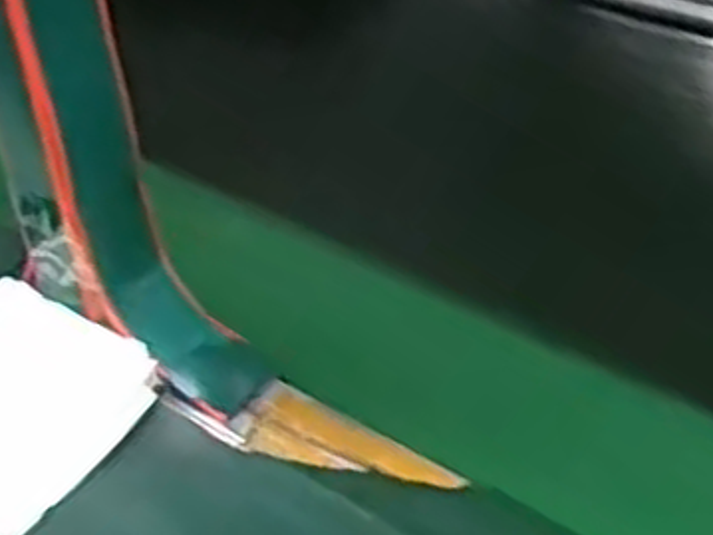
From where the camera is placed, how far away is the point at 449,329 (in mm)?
634

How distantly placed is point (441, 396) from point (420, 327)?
0.110 ft

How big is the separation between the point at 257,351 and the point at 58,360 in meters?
0.091

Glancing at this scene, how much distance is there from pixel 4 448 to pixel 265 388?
11.7cm

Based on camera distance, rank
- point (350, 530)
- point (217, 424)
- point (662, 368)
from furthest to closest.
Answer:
point (662, 368) > point (217, 424) > point (350, 530)

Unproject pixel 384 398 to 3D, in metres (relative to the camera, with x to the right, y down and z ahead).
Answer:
(0.012, 0.059, 0.635)

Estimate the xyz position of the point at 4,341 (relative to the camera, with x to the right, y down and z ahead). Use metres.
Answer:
(-0.154, 0.032, 0.612)

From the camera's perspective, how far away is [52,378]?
1.947ft

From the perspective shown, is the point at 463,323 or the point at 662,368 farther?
the point at 662,368

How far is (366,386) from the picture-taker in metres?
0.638

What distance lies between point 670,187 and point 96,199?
1.387 ft

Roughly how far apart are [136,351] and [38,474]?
0.071m

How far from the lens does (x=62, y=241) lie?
2.013 feet

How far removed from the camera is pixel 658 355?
2.956 ft

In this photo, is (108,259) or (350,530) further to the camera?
(108,259)

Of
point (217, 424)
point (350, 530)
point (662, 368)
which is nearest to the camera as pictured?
point (350, 530)

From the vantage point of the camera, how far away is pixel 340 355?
63.8cm

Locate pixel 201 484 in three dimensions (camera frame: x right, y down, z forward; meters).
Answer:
(-0.062, 0.087, 0.564)

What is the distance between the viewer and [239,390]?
632 millimetres

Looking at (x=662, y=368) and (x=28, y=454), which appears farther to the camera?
(x=662, y=368)

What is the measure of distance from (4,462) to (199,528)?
0.095 m

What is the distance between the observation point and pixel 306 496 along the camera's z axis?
563mm

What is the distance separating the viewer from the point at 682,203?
898 mm
